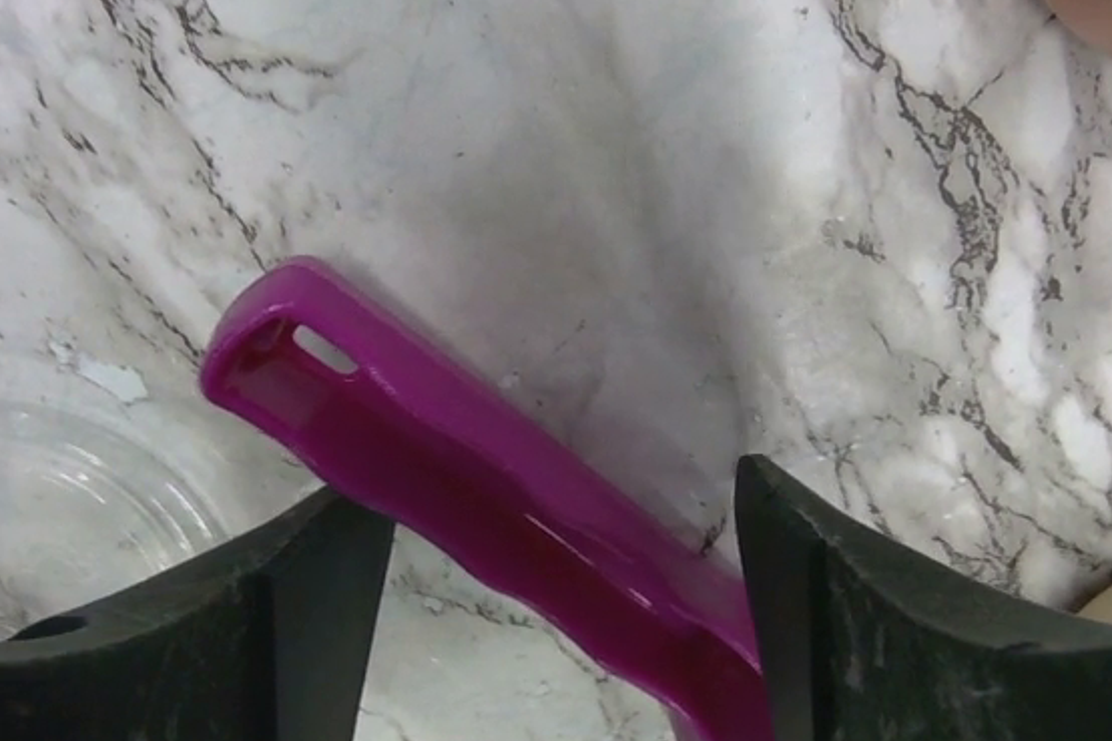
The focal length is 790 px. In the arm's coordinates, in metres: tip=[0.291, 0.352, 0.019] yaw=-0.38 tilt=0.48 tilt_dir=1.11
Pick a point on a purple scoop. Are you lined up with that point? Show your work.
Purple scoop: at (494, 486)
Where the gripper would land: (569, 474)
Error right in the image ≈ -0.012 m
Error up in the image ≈ 0.013 m
Image right, in the arm's axes = (cos(yaw), sin(yaw)) = (cos(-0.38), sin(-0.38)) = (0.929, -0.371)
Image up, in the arm's axes = (-sin(yaw), cos(yaw)) = (0.371, 0.929)
Move = error right × image right + error up × image up = -0.012 × (0.929, -0.371) + 0.013 × (0.371, 0.929) = (-0.006, 0.017) m
Goal = tip + move = (0.291, 0.352) + (-0.006, 0.017) = (0.285, 0.369) m
Distance to move = √((-0.006)² + 0.017²) = 0.018 m
Lined up (within 0.02 m)? 0.018 < 0.02, so yes
